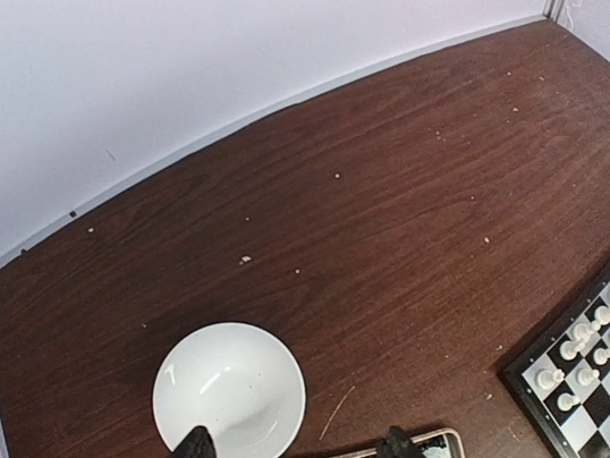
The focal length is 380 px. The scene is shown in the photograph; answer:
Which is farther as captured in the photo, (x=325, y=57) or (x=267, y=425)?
(x=325, y=57)

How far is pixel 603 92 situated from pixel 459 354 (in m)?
0.520

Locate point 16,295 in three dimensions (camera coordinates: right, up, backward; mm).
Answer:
(-378, -82, -396)

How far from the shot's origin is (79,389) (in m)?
0.329

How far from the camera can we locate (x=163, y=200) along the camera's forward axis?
44.0cm

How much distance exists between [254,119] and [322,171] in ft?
0.432

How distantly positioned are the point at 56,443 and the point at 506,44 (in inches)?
33.41

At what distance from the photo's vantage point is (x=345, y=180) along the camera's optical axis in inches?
16.75

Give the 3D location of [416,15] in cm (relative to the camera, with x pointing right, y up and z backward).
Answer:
(17.0, 32.5, -50.4)

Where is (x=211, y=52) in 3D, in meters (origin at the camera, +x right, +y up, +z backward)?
(-0.108, 0.208, -0.408)

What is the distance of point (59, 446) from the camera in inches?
11.72

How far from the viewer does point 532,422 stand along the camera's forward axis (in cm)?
27.0

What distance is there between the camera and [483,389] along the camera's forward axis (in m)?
0.297

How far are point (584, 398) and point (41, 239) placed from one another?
0.657m

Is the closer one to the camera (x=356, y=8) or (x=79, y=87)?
(x=79, y=87)

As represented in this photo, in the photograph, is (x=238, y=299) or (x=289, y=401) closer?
(x=289, y=401)

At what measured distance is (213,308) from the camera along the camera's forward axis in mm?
363

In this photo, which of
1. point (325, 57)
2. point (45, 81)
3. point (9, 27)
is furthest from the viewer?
point (325, 57)

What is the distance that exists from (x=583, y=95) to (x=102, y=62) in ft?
2.192

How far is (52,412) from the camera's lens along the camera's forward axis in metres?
0.317

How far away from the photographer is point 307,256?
1.254 feet

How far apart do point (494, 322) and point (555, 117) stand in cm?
32.9

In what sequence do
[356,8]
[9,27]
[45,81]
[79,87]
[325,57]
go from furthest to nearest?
[325,57] → [356,8] → [79,87] → [45,81] → [9,27]
